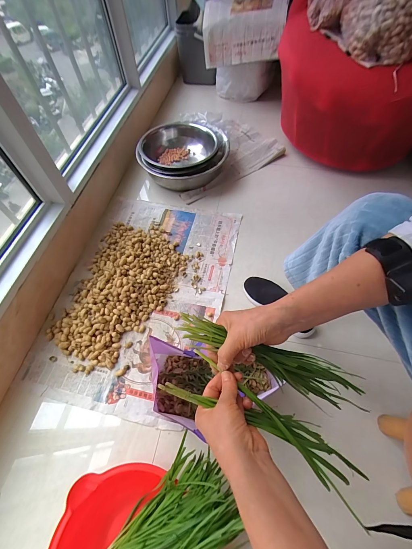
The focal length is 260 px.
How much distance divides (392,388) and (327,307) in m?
0.583

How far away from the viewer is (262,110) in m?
1.419

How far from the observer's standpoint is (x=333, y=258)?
437 mm

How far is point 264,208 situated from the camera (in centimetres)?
105.0

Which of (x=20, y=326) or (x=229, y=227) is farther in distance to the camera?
(x=229, y=227)

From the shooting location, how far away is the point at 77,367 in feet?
2.433

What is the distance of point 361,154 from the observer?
1.010 meters

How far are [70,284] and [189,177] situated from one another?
58.4 centimetres

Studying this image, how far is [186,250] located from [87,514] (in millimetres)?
733

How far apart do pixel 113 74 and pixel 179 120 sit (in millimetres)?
342

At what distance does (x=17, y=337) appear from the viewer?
73.0 centimetres

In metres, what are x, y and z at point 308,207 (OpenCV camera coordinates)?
(0.427, -0.279, 1.069)

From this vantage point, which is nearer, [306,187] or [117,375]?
[117,375]

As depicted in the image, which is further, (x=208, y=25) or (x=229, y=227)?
(x=208, y=25)

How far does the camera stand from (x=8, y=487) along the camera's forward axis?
0.614 meters

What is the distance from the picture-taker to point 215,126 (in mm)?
1095

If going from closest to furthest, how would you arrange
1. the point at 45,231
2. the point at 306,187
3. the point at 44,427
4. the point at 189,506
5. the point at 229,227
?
the point at 189,506 → the point at 44,427 → the point at 45,231 → the point at 229,227 → the point at 306,187

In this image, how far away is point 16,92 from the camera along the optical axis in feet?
2.568

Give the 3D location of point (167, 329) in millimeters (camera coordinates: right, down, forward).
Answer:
(-119, 168, 785)

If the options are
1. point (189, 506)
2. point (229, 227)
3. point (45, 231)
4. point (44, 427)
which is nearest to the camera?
point (189, 506)

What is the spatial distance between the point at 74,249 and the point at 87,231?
0.083 metres

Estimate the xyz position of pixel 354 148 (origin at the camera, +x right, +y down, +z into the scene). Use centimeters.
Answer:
(56.9, -48.2, 97.8)

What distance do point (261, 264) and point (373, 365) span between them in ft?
1.459
